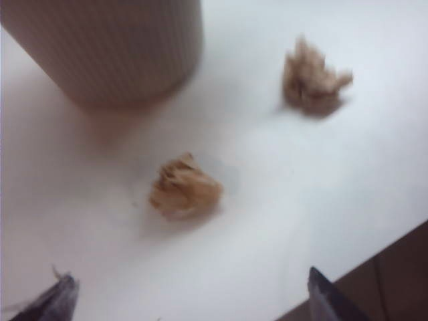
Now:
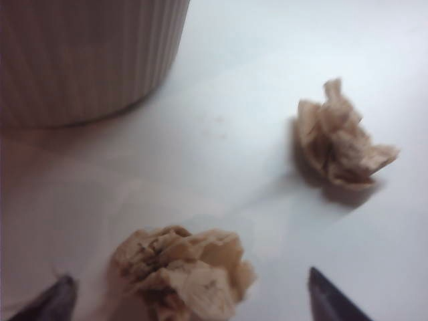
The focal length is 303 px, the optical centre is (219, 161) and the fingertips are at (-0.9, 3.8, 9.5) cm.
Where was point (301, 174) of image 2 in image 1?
[287, 103]
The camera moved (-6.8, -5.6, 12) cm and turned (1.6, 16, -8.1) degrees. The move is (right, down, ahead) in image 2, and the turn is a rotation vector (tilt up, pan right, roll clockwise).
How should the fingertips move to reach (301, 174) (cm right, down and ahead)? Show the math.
Match in image 1: (287, 103)
Lens distortion: small
Without the rotation = (287, 103) rotated by (-1.6, -16, 8.1) degrees = (208, 117)
Parallax in x = 208 - 301 = -93 px
Pixels from centre = 208 - 219 = -11 px
Depth = (focal length * move right - pixels from centre * move ahead) / parallax = (303 * (-6.8) - (-11) * 12) / (-93) = (-2060.4 - (-132)) / (-93) = -1928.4 / (-93) = 20.7 cm
Right of the camera = (x - centre x) * depth / focal length = (301 - 219) * 20.7 / 303 = 5.6 cm
Down from the camera = (y - centre y) * depth / focal length = (174 - 161) * 20.7 / 303 = 0.9 cm
From the fingertips = (right, down, depth) - fingertips = (5.6, 0.9, 20.7) - (-0.9, 3.8, 9.5) = (6.5, -2.9, 11.2) cm
Would closing now pinch that exact spot? no
